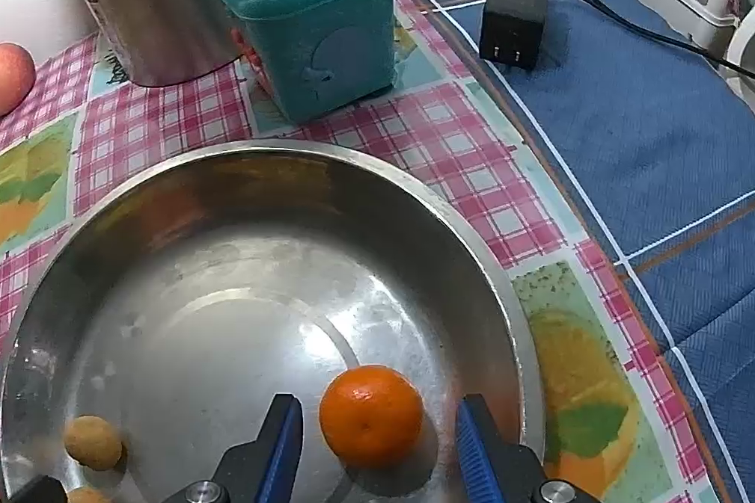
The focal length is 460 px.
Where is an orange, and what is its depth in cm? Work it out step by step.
Pixel: (370, 411)
Edges: (319, 415), (422, 415)
Size in pixels = 422 - 319 = 103 px
True size ≈ 3.6 cm
Distance = focal length · true size / size in pixels = 460 · 3.6 / 103 = 16.1 cm
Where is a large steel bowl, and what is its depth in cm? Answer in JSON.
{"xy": [254, 270], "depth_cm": 20.7}
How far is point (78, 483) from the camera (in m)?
0.167
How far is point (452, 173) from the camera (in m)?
0.223
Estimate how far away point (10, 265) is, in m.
0.226
